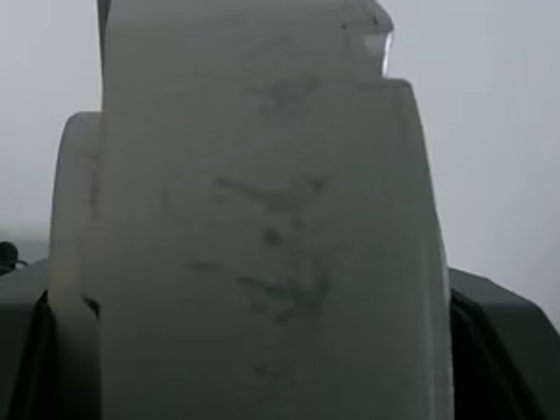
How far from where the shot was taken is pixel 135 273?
66mm

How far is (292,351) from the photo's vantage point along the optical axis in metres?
0.065

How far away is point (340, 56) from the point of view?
0.080 meters

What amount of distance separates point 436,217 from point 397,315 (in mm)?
10

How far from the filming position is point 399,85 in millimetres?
79

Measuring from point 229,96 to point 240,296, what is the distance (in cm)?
2.2

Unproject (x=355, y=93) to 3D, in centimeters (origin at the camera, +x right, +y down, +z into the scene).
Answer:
(0.7, -1.2, 7.8)

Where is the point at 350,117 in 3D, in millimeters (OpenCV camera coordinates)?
(7, -9, 76)

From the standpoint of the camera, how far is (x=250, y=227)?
68 millimetres

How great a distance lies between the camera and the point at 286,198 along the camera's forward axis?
70 mm

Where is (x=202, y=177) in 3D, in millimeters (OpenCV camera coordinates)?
(-7, -3, 71)

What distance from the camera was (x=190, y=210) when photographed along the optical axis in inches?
2.70

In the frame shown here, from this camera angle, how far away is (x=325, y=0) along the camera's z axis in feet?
0.287

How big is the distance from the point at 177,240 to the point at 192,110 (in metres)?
0.015

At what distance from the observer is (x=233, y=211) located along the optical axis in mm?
69
